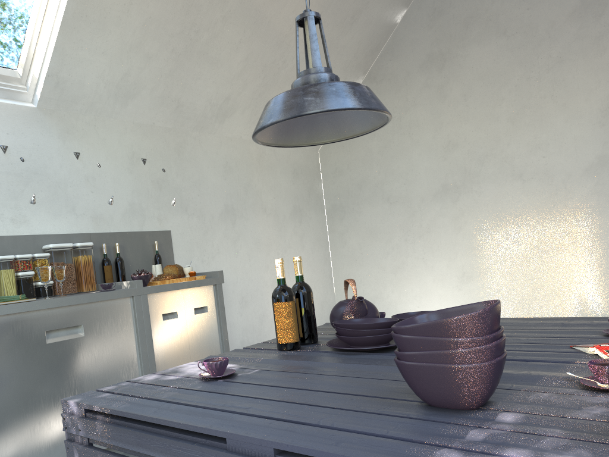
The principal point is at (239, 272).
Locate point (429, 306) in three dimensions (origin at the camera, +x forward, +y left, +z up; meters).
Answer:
(5.41, -1.96, -0.35)

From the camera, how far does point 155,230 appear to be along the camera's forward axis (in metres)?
4.28

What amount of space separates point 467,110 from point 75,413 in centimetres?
480

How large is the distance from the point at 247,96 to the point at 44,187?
2119 mm

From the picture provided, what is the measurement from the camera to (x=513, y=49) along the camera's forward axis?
15.3 feet

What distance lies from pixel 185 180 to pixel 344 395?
11.7 feet

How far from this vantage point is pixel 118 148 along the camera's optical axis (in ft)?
13.4

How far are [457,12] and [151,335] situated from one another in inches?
166

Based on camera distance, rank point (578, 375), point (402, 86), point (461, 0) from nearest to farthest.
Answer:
point (578, 375) → point (461, 0) → point (402, 86)

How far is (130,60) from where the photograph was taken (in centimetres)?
378

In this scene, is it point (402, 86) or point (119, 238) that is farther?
point (402, 86)

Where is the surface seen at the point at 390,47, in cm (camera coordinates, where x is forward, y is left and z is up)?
(543, -159, 235)

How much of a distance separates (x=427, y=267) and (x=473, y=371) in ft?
15.2

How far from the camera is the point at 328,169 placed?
6.07 m

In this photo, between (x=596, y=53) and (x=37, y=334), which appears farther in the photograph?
(x=596, y=53)

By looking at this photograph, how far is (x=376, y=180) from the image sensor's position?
18.6ft

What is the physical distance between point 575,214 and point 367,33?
2.56m

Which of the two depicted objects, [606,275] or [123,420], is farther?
[606,275]

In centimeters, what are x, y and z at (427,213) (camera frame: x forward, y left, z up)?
(533, -192, 61)

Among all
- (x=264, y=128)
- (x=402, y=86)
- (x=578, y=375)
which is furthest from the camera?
(x=402, y=86)

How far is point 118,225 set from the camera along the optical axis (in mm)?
4016

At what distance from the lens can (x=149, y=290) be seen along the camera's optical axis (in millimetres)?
3484

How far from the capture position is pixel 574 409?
986 mm
